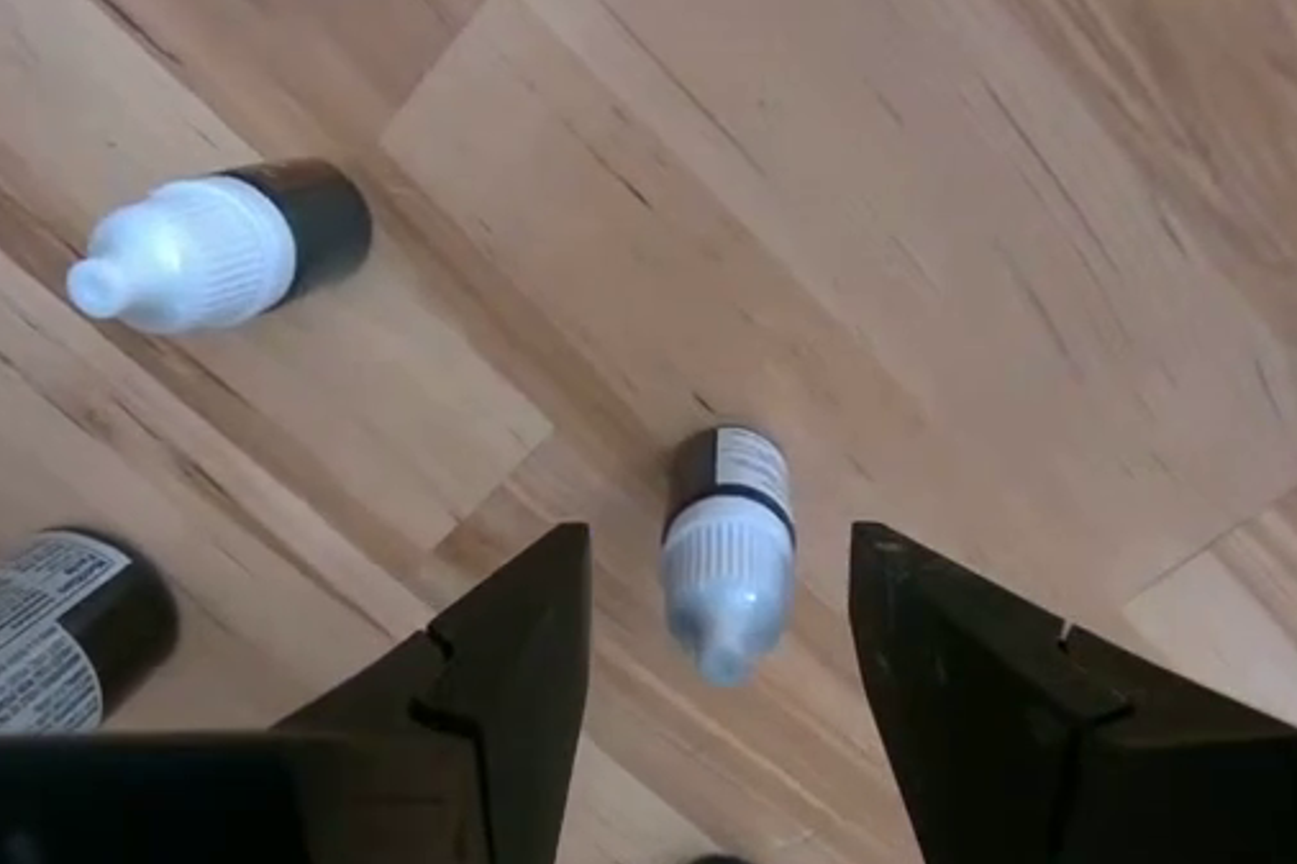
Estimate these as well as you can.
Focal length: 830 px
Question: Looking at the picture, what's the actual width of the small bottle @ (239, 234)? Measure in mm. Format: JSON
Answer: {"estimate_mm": 18}

